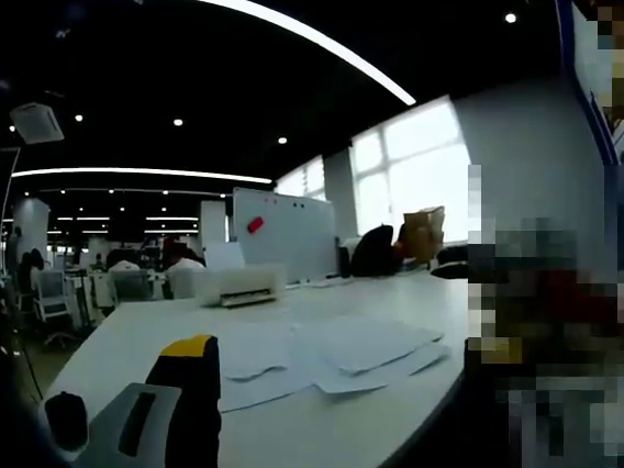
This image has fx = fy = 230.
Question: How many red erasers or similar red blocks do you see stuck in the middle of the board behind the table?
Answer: There is one red block stuck there.

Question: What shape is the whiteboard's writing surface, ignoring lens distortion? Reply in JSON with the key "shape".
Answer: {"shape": "rectangular"}

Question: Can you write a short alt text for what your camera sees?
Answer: A wide-angle view of an office with loose papers and a printer on a white table, and people seated at desks in the background.

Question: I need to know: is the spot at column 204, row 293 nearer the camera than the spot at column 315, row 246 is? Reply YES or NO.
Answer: YES

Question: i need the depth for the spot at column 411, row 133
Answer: 2.72 m

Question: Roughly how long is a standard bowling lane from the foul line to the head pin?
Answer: It is about 18 metres, or 60 feet, from the foul line to the head pin.

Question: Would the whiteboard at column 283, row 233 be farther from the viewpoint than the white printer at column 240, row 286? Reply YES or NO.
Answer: YES

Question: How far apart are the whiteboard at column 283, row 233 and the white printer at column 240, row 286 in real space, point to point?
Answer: 0.66 m

